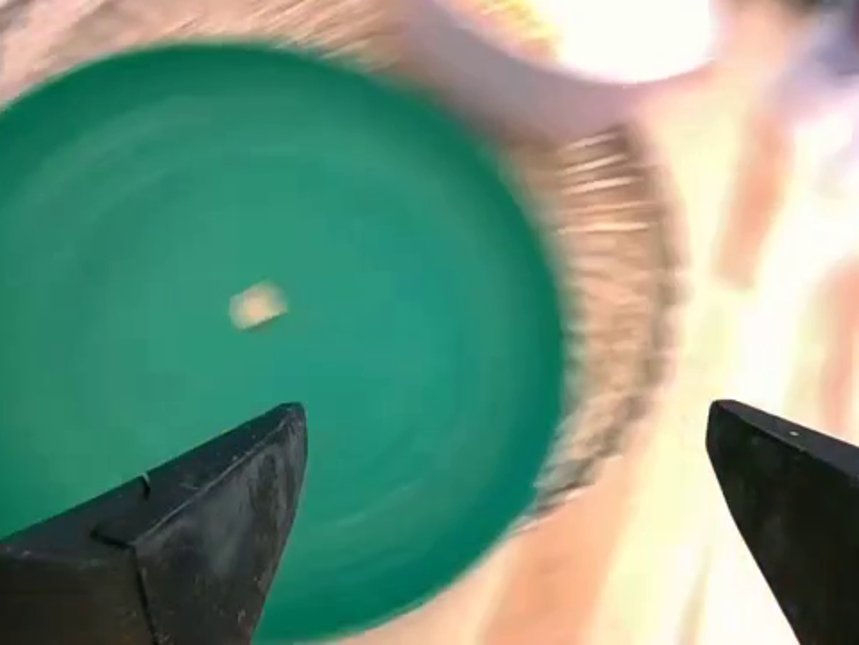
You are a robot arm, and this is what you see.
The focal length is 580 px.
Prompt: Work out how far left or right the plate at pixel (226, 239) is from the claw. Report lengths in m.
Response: Roughly 0.116 m left.

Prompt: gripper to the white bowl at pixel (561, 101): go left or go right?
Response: Right for the white bowl at pixel (561, 101).

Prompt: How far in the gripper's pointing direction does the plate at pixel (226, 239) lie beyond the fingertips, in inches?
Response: Something like 6.5 in.

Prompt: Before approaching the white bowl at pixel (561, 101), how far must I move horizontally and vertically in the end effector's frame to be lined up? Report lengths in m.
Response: Move 0.040 m right and 0.063 m up.

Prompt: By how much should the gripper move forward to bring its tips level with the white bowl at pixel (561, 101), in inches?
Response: Close to 8.0 in.

